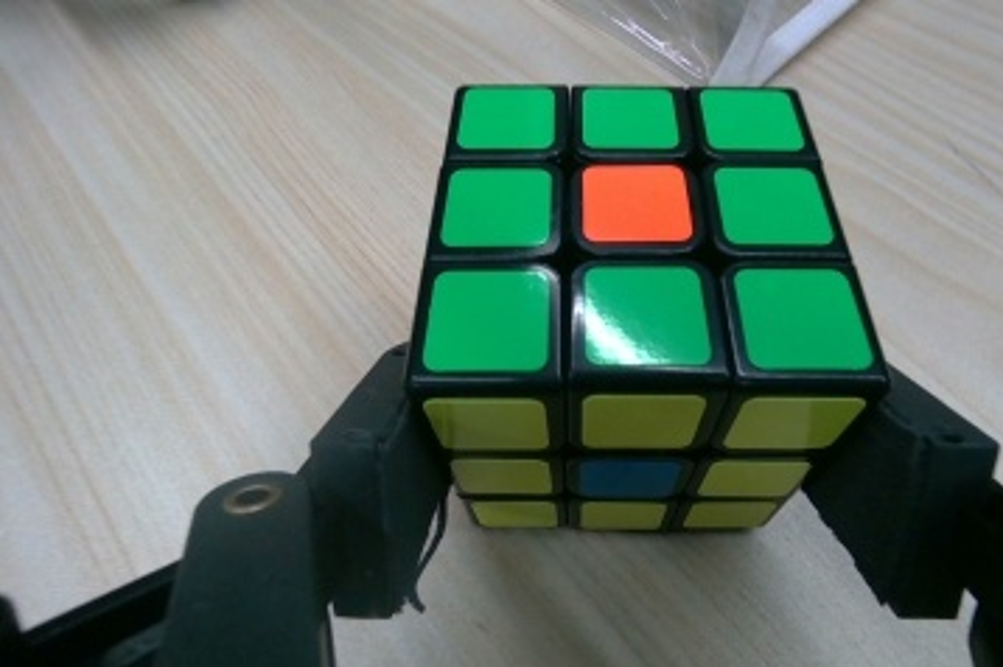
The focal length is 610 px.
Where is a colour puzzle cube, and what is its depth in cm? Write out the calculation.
Position in the image: (648, 360)
Edges: (418, 308), (867, 308)
Size in pixels = 867 − 418 = 449 px
Actual size ≈ 4.9 cm
Distance = focal length × actual size ÷ size in pixels = 610 × 4.9 ÷ 449 = 6.7 cm
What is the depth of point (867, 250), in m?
0.153
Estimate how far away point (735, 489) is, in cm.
8.5
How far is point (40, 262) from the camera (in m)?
0.150
